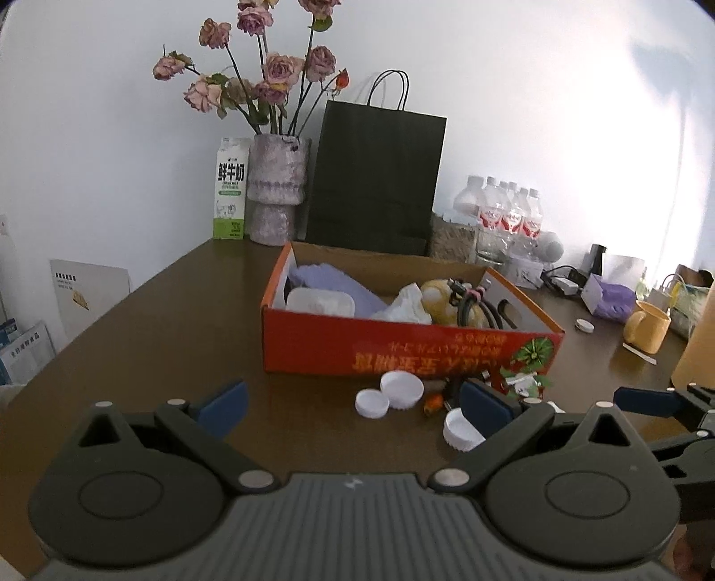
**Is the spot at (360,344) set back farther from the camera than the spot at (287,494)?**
yes

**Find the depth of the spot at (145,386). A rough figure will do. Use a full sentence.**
The picture puts the spot at (145,386) at a depth of 263 millimeters.

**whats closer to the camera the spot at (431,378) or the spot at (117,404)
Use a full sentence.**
Comparing the spot at (431,378) with the spot at (117,404), the nearer to the camera is the spot at (117,404).

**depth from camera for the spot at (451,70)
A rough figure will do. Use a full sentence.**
In camera coordinates, the spot at (451,70) has a depth of 636 millimeters.

